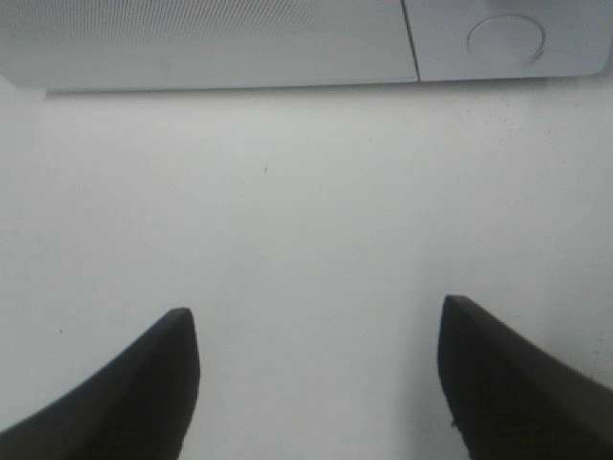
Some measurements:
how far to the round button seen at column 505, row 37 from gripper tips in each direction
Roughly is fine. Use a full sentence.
Your fingertips get to the round button seen at column 505, row 37 if you move the hand 4 in to the right, 3 in up and 5 in forward.
